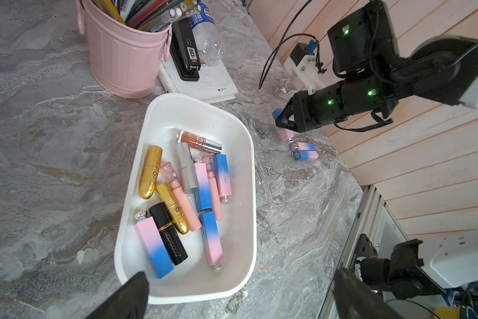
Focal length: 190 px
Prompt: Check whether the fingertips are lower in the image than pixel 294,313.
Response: No.

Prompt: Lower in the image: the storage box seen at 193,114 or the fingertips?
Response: In the image, the fingertips appear lower than the storage box seen at 193,114.

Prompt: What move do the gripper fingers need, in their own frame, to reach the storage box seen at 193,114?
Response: Go 7.5 cm to the left, 2.6 cm up and 24.1 cm forward.

